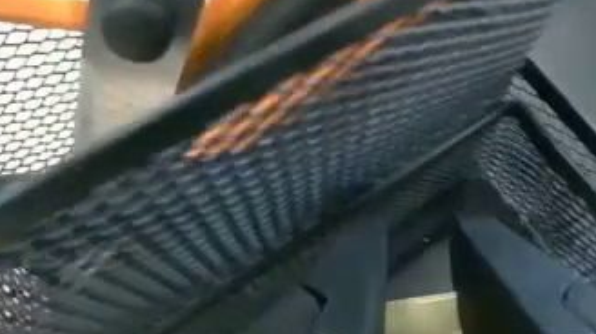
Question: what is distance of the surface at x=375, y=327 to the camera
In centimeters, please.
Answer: 7

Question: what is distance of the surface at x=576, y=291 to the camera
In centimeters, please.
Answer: 7

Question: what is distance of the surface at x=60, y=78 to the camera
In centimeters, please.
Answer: 17

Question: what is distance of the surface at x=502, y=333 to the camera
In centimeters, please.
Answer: 7

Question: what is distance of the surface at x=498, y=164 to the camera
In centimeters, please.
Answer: 15

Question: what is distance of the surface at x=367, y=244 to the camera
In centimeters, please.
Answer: 9

